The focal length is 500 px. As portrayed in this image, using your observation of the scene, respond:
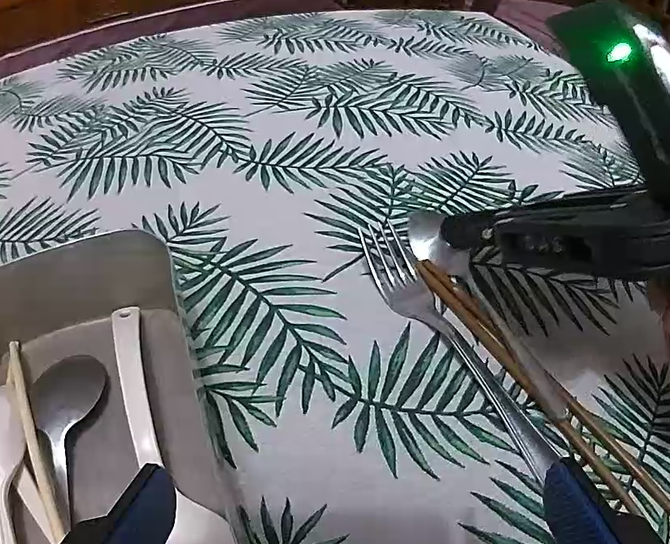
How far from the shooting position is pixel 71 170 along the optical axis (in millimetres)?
358

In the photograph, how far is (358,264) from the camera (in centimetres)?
28.5

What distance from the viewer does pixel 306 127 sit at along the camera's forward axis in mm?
395

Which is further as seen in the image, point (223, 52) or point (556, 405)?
point (223, 52)

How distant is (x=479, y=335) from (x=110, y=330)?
192 mm

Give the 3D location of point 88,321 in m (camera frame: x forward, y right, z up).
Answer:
(0.245, -0.133, -0.024)

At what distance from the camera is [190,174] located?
0.35 m

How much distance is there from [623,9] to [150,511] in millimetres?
215

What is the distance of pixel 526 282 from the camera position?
11.00 inches

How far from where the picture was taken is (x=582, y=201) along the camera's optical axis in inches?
9.01

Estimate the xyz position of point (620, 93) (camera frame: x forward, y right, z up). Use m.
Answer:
(0.148, 0.099, 0.066)

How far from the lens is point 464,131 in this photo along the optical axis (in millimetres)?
402

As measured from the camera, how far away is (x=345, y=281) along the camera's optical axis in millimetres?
275

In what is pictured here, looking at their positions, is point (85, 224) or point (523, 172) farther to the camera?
point (523, 172)

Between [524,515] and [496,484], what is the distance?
1.9 cm

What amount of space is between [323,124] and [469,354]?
24.1 centimetres

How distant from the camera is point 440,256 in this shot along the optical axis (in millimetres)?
278

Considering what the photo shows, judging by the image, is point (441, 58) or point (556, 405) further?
point (441, 58)

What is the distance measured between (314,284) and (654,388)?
0.651 ft

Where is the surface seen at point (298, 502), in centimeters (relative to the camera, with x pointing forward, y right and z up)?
(18.7, -1.6, -9.3)

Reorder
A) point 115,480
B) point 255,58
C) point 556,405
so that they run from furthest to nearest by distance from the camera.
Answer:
point 255,58 → point 556,405 → point 115,480

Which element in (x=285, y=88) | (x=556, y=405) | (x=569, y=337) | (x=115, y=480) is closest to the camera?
(x=115, y=480)
